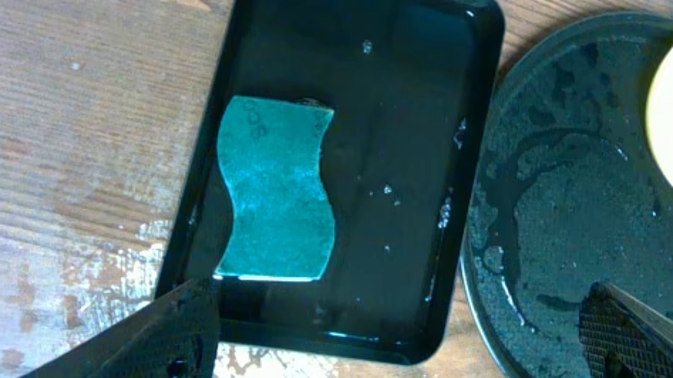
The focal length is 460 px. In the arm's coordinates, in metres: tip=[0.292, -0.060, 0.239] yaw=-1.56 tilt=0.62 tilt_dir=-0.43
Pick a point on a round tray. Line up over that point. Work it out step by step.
Round tray: at (584, 257)
Where the gripper would land: (300, 222)
Offset right in the picture ≈ 0.238 m
Offset up in the picture ≈ -0.035 m
Picture right, in the arm's axes = (cos(yaw), sin(yaw)) = (cos(-1.56), sin(-1.56)) = (0.011, -1.000)
Picture up, in the arm's axes = (-sin(yaw), cos(yaw)) = (1.000, 0.011)
Move = offset right · picture right + offset up · picture up = 0.238 · (0.011, -1.000) + (-0.035) · (1.000, 0.011) = (-0.032, -0.238) m
Goal = tip + move = (0.292, -0.060) + (-0.032, -0.238) = (0.260, -0.298) m
Length of the move = √((-0.032)² + (-0.238)²) = 0.240 m
Already lined up (within 0.02 m)? 0.240 ≥ 0.02, so no
